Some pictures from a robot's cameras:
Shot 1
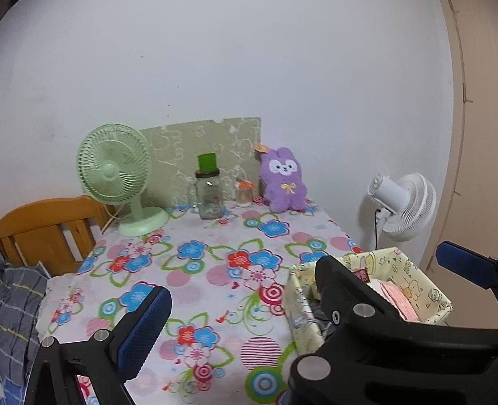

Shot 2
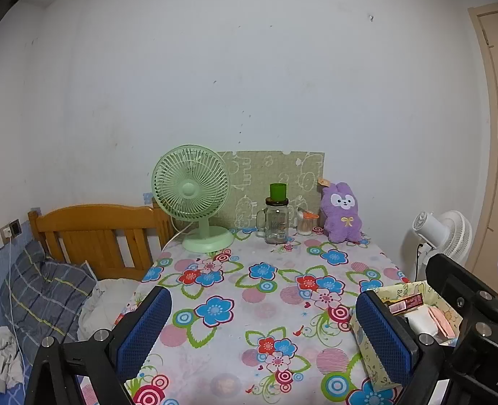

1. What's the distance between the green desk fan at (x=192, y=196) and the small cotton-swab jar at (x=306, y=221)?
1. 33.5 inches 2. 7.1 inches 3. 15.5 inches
3
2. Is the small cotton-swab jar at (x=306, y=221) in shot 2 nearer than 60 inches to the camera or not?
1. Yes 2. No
1
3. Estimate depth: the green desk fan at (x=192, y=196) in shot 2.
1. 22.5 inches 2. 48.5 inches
1
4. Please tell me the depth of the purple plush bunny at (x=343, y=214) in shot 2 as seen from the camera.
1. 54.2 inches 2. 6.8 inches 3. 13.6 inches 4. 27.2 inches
4
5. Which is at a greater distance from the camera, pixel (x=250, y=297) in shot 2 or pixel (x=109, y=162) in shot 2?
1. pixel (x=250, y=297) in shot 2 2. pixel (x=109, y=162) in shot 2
2
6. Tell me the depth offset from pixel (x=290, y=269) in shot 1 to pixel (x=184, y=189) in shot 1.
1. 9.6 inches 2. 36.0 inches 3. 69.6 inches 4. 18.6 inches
4
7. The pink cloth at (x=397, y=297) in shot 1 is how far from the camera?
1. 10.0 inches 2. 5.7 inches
1
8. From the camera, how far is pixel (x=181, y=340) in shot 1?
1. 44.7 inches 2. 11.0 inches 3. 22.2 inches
2
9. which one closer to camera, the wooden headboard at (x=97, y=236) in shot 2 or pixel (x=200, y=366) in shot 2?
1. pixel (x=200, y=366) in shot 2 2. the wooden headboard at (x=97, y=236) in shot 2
1
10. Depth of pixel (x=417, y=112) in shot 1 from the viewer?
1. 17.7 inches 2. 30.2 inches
2
